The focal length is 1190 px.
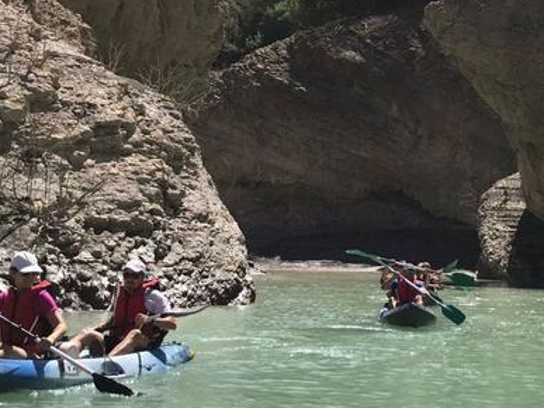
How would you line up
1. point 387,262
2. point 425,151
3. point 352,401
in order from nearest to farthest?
1. point 352,401
2. point 387,262
3. point 425,151

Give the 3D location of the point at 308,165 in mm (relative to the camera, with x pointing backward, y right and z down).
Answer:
(-44084, 1348, -1423)

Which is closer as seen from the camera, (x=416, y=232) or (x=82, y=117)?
(x=82, y=117)

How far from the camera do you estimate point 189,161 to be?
21244mm

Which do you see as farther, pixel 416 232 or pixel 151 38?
pixel 416 232

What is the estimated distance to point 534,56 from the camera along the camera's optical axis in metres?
29.5

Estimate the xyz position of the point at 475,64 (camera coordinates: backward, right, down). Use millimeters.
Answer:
(-30498, 5262, -3619)

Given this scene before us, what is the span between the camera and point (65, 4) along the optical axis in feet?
78.8

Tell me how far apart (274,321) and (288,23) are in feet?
128

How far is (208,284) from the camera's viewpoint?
19182 mm

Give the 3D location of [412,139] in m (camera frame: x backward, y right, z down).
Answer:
(-43.67, 5.16, -2.35)

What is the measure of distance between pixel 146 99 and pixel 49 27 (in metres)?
2.55

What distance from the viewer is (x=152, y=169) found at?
1995 cm

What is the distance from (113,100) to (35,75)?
1411mm

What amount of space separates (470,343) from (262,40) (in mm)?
41824

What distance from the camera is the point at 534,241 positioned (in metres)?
34.1

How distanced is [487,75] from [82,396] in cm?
2214

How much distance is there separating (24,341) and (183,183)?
10.2 meters

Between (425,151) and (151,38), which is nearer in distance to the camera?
(151,38)

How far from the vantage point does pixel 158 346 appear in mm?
12061

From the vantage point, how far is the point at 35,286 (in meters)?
10.8

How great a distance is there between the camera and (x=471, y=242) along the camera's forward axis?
43.1 meters

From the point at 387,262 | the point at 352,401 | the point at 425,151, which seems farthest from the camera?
the point at 425,151
